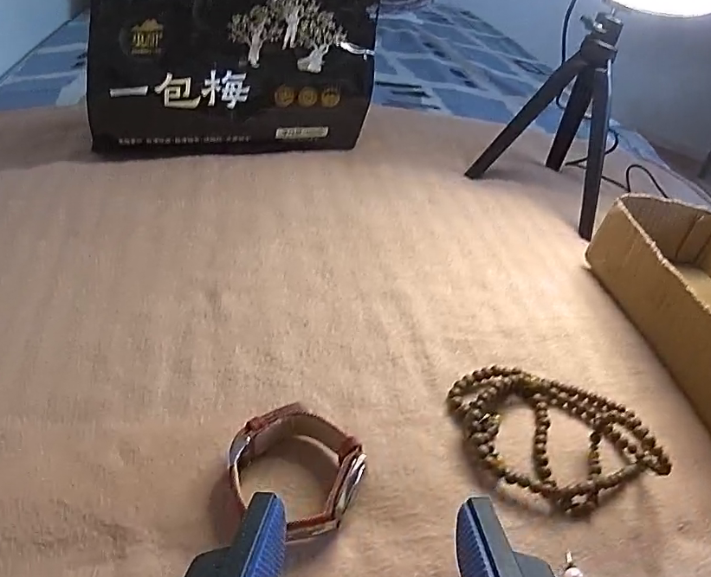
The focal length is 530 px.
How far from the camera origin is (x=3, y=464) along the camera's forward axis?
0.640ft

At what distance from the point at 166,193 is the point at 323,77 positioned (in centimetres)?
16.3

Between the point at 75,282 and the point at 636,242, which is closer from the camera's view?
the point at 75,282

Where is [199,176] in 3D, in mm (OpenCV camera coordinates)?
(-121, -90, 401)

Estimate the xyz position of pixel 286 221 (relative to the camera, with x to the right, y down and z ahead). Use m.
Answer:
(-0.048, -0.047, 0.372)

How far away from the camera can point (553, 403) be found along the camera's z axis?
285 millimetres

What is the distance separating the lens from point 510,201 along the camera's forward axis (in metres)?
0.466

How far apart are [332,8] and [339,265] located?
0.754ft

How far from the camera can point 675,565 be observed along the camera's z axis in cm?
21.2

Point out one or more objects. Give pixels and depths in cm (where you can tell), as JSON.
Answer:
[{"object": "cardboard box", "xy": [694, 312], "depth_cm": 29.1}, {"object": "black snack bag", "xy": [230, 66], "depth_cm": 39.9}, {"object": "tripod", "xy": [582, 97], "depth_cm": 46.1}, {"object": "brown bead necklace", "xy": [554, 439]}, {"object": "brown-strap watch", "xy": [296, 471], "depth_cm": 22.5}]

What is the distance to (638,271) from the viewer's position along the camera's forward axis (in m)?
0.343

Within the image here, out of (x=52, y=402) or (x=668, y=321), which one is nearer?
(x=52, y=402)

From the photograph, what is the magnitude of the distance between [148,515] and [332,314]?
15.5 cm

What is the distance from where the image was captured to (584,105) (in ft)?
1.535

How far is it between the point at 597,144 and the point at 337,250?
0.859 ft

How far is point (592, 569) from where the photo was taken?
0.680 feet

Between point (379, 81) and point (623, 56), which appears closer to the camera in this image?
point (379, 81)

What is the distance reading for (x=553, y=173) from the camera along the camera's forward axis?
0.546 metres
